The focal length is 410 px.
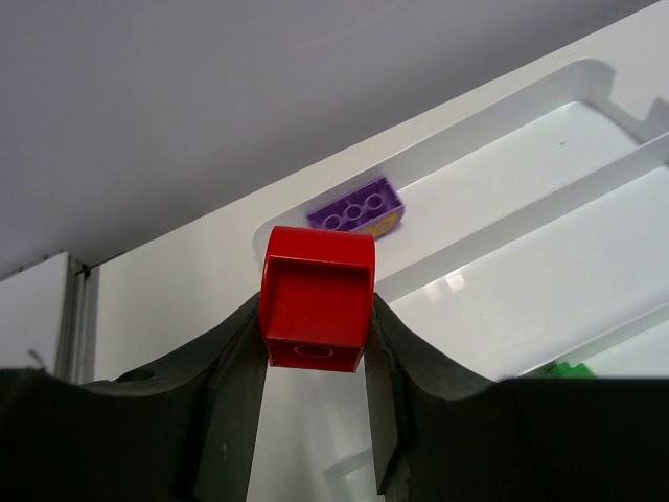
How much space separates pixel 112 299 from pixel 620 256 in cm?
37.4

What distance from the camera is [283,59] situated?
12.38 inches

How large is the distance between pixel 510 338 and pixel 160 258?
11.13 inches

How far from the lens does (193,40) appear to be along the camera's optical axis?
286 mm

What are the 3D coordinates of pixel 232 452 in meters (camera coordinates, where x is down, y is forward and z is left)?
(0.043, 0.090, 0.023)

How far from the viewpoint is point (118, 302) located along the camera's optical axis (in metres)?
0.34

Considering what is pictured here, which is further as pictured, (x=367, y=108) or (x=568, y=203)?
(x=367, y=108)

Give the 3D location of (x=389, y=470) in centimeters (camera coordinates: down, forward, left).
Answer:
(4.1, 7.9, -1.1)

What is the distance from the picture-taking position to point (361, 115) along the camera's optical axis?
37.0 centimetres

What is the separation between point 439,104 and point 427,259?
204 mm

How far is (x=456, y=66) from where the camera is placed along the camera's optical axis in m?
0.36

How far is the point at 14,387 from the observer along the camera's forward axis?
0.03 m

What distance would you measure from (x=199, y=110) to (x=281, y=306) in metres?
0.26

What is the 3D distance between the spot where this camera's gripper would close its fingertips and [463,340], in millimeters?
124

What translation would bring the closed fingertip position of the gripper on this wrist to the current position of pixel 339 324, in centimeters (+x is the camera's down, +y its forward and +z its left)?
(0.4, -2.7, -0.8)

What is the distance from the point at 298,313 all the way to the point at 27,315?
359 millimetres

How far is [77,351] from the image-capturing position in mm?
333

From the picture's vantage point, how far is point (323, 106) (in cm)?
35.4

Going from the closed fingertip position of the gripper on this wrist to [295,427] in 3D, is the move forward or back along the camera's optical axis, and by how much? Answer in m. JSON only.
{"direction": "forward", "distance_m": 0.096}

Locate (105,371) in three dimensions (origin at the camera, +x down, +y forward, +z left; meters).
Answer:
(0.088, 0.312, 0.176)

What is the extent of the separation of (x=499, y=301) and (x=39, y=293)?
390 mm

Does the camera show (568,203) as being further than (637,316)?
Yes

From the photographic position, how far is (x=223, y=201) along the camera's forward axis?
15.77 inches

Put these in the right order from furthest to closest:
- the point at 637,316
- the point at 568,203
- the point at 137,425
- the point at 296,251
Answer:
the point at 568,203 > the point at 637,316 > the point at 296,251 > the point at 137,425

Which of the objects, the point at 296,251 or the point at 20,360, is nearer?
the point at 296,251

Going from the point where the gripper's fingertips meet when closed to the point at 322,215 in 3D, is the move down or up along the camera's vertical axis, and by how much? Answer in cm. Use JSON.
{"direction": "up", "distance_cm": 4.6}

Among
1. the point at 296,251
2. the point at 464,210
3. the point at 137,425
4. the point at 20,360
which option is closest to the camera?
the point at 137,425
